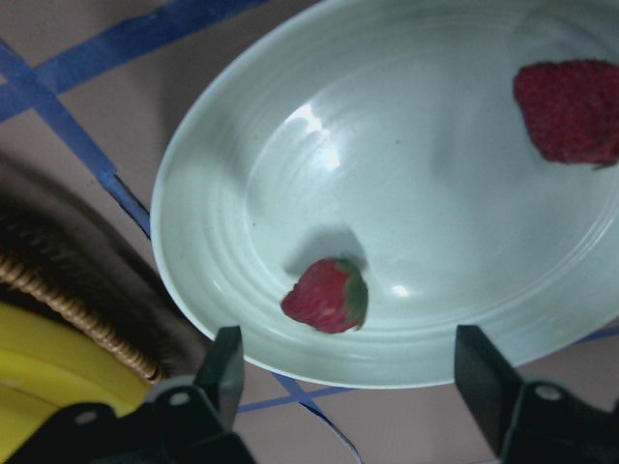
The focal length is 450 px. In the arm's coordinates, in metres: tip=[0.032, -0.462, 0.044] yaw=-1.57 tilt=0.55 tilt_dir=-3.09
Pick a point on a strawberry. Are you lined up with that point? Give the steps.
Strawberry: at (568, 99)
Where the gripper would land: (342, 257)
Gap right in the picture ≈ 0.062 m
Gap up in the picture ≈ 0.075 m
Picture right, in the arm's axes = (cos(yaw), sin(yaw)) = (cos(-1.57), sin(-1.57)) = (0.001, -1.000)
Picture up, in the arm's axes = (-sin(yaw), cos(yaw)) = (1.000, 0.001)
Move = gap right × picture right + gap up × picture up = 0.062 × (0.001, -1.000) + 0.075 × (1.000, 0.001) = (0.075, -0.062) m
Goal = tip + move = (0.032, -0.462) + (0.075, -0.062) = (0.107, -0.524) m
Length of the move = √(0.075² + (-0.062)²) = 0.097 m
Lined up (within 0.02 m)? 0.097 ≥ 0.02, so no
